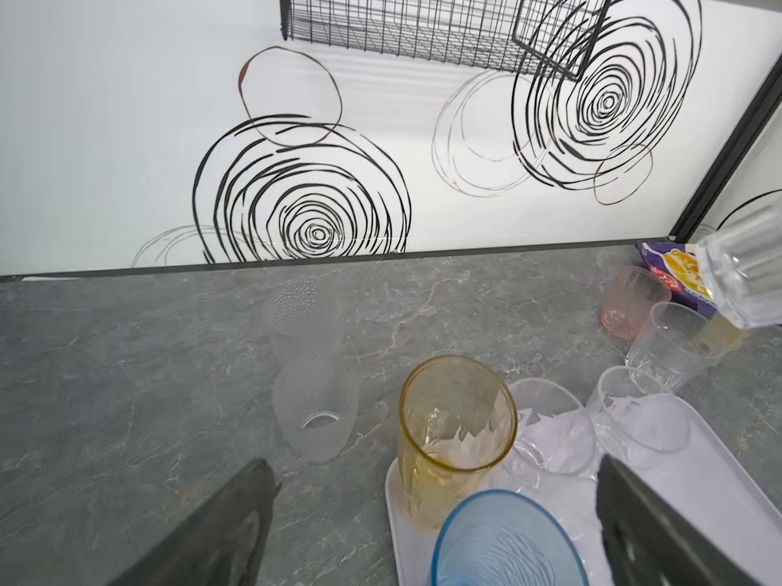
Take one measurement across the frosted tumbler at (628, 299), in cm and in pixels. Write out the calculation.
Real size ≈ 9.9 cm
Edge pixels: (603, 326), (652, 274)
Apparent size = sqrt((652 - 603)^2 + (326 - 274)^2) = 71 px
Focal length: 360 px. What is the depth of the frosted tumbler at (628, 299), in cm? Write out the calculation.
Distance from the camera = focal length * real size / apparent size = 360 * 9.9 / 71 = 50.2 cm
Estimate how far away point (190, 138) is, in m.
0.466
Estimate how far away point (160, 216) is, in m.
0.504
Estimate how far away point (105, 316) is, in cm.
43.2
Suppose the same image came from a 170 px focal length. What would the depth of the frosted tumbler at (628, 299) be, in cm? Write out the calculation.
Distance from the camera = focal length * real size / apparent size = 170 * 9.9 / 71 = 23.7 cm
